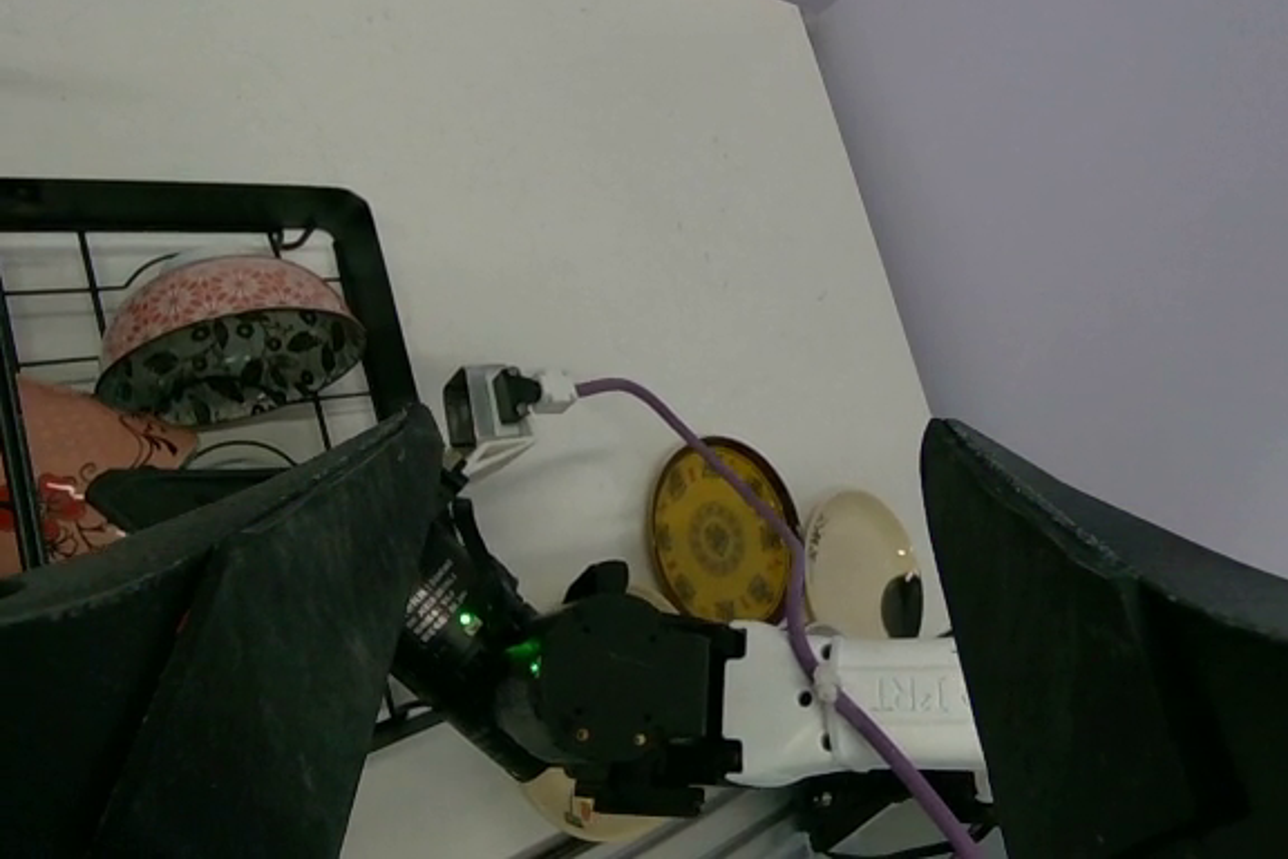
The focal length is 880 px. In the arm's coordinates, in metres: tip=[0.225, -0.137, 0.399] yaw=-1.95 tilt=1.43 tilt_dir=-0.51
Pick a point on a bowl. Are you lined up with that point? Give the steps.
Bowl: at (226, 338)
Spot straight below the gripper: (149, 657)
Error right in the image: about -0.013 m, ignoring height (the point only appears right of the landing spot because of the viewpoint)
Error up in the image: about 0.153 m
Image right, in the arm's axes = (cos(yaw), sin(yaw)) = (cos(-1.95), sin(-1.95)) = (-0.370, -0.929)
Image up, in the arm's axes = (-sin(yaw), cos(yaw)) = (0.929, -0.370)
Move = error right * image right + error up * image up = -0.013 * (-0.370, -0.929) + 0.153 * (0.929, -0.370) = (0.147, -0.045) m
Goal = tip + move = (0.225, -0.137) + (0.147, -0.045) = (0.372, -0.182) m
Distance to move = sqrt(0.147^2 + (-0.045)^2) = 0.154 m
Lined up (within 0.02 m)? 0.154 >= 0.02, so no
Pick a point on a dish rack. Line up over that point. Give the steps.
Dish rack: at (81, 242)
Spot straight below the gripper: (149, 657)
Error right in the image: about -0.087 m
Error up in the image: about 0.185 m
Image right, in the arm's axes = (cos(yaw), sin(yaw)) = (cos(-1.95), sin(-1.95)) = (-0.370, -0.929)
Image up, in the arm's axes = (-sin(yaw), cos(yaw)) = (0.929, -0.370)
Move = error right * image right + error up * image up = -0.087 * (-0.370, -0.929) + 0.185 * (0.929, -0.370) = (0.204, 0.012) m
Goal = tip + move = (0.225, -0.137) + (0.204, 0.012) = (0.429, -0.125) m
Distance to move = sqrt(0.204^2 + 0.012^2) = 0.204 m
Lined up before moving (within 0.02 m)? 0.204 >= 0.02, so no
